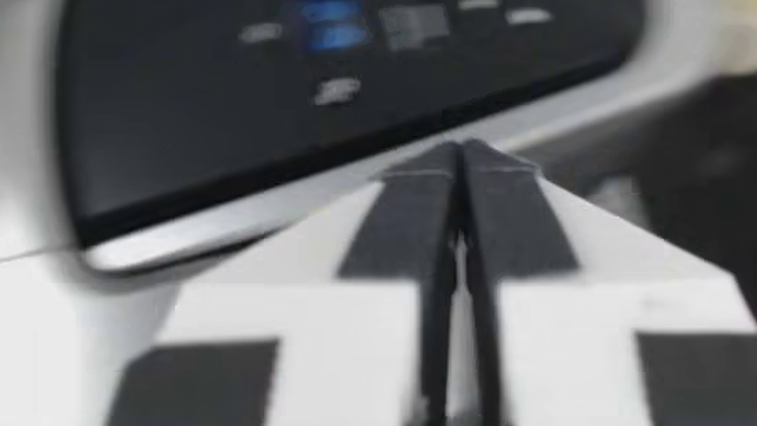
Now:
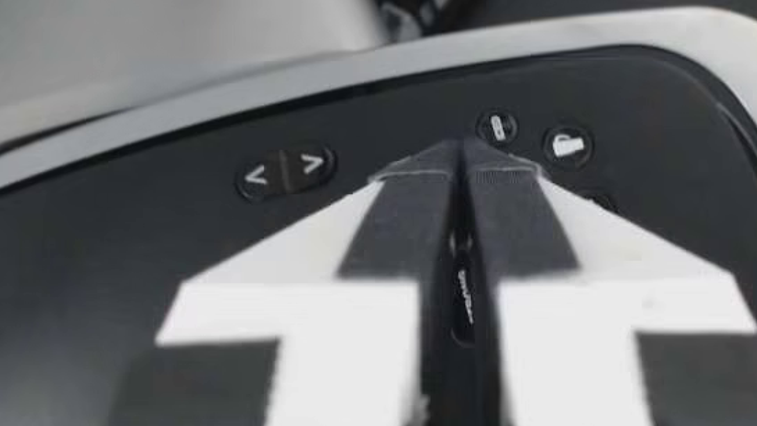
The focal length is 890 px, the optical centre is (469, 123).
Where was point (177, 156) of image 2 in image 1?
out of view
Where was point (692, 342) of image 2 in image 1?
on the gripper
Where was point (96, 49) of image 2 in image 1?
out of view
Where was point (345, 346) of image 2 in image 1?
on the gripper
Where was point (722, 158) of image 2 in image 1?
out of view
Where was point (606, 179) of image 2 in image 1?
out of view
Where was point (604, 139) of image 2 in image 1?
out of view
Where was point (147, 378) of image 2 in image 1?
on the gripper
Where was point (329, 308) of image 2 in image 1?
on the gripper
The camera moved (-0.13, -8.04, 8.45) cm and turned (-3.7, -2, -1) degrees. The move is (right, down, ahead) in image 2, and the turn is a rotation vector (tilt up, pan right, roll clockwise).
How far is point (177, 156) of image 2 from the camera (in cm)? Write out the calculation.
Same point in image 1: out of view, so can't triangulate
Depth ≈ 18.8 cm
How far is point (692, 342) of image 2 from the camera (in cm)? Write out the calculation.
Same point in image 1: it moves with the camera, so can't triangulate
Depth ≈ 6.1 cm
